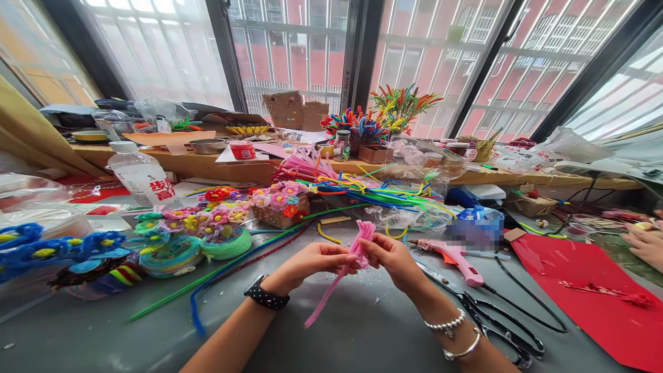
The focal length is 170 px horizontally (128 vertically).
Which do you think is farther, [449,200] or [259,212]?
[449,200]

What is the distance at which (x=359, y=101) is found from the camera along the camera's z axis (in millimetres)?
935

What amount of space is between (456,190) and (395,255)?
53.1 centimetres

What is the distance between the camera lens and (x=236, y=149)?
48.1 centimetres

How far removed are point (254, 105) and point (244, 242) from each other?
1111 mm

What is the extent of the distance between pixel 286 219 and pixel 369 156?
1.203 feet

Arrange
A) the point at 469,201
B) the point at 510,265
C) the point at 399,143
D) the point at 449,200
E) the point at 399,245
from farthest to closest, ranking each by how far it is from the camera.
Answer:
the point at 399,143
the point at 449,200
the point at 469,201
the point at 510,265
the point at 399,245

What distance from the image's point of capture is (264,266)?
315 millimetres

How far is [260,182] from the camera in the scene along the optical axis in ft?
2.204

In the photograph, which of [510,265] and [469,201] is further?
[469,201]

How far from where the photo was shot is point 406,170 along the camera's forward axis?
20.07 inches

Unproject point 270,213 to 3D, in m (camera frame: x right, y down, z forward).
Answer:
(-0.137, 0.081, 0.394)

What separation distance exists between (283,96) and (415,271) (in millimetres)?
1216

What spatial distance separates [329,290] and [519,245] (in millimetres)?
484

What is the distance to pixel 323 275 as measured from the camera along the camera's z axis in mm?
305

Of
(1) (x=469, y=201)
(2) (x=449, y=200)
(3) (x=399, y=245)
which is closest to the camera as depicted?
(3) (x=399, y=245)

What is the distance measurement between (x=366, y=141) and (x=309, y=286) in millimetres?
607

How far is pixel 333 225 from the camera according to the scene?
1.429 ft

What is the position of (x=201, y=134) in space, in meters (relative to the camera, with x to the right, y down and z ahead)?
(-0.449, -0.242, 0.619)

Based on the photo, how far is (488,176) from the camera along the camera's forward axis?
52.9 cm

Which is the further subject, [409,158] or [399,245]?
[409,158]

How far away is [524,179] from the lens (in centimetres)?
53.8

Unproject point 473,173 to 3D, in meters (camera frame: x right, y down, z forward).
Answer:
(0.500, -0.059, 0.536)
